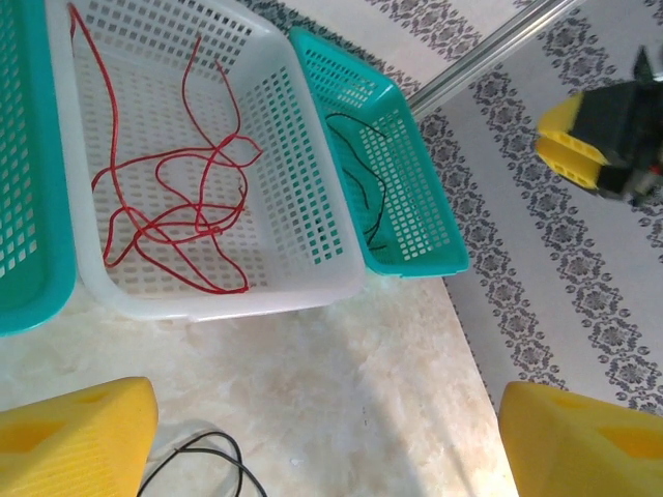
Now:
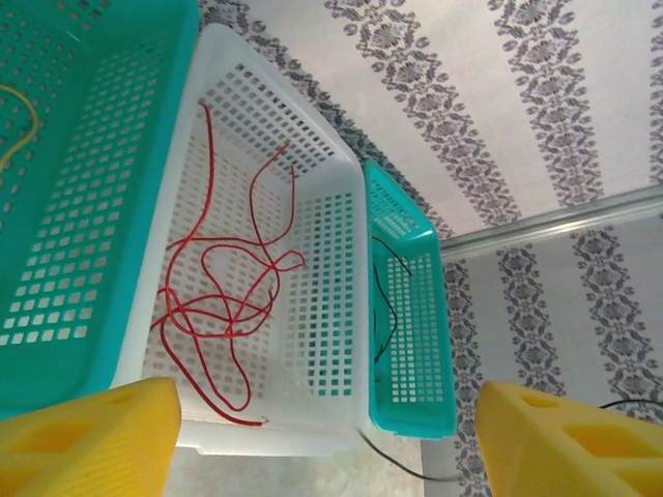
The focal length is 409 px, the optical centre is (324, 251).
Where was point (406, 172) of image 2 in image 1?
[343, 31]
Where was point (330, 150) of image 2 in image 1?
[246, 28]
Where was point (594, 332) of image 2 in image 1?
hidden
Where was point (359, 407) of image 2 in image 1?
[353, 257]
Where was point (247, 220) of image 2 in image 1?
[191, 129]
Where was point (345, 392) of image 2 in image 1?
[337, 252]
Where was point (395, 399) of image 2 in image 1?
[406, 257]
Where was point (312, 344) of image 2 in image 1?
[295, 222]
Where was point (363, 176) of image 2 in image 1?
[290, 45]
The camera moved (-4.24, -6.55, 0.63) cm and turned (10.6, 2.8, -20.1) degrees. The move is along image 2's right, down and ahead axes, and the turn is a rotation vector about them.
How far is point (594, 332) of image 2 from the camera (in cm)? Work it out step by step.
Same point in image 1: hidden, so can't triangulate
Depth by eye: about 68.6 cm
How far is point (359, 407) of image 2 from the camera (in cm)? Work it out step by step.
Same point in image 1: (353, 257)
Lens distortion: small
Corrected for the turn = (353, 257) rotated by (-10.6, -2.8, 20.1) degrees = (316, 339)
Shift in y = 339 - 407 = -68 px
Pixels from centre = 339 - 251 = 88 px
Depth = (focal length * move down - pixels from centre * move ahead) / shift = (409 * (-6.55) - 88 * 0.63) / (-68) = (-2678.95 - 55.44) / (-68) = -2734.39 / (-68) = 40.2 cm
